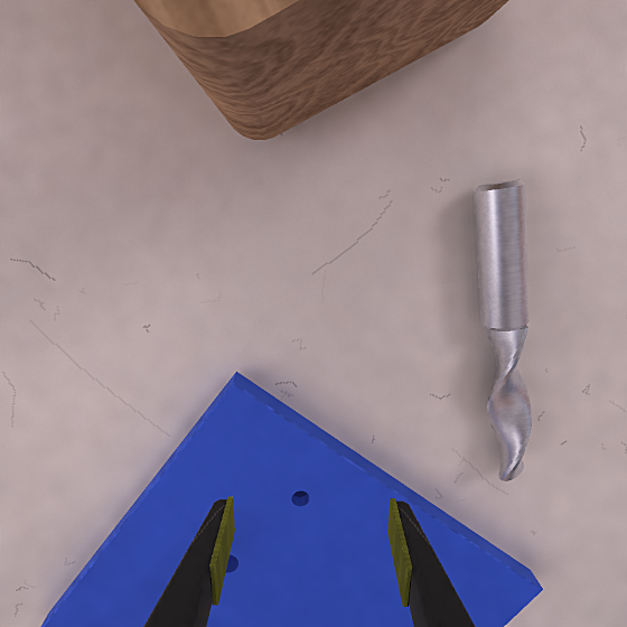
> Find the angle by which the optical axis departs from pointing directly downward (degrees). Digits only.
15
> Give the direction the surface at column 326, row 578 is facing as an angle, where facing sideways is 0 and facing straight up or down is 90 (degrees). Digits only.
90
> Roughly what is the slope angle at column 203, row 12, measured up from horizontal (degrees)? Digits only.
0
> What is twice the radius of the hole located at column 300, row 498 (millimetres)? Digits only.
6
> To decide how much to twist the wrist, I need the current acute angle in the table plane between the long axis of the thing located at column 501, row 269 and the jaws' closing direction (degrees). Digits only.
80
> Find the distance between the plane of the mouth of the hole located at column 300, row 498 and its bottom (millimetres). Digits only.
4
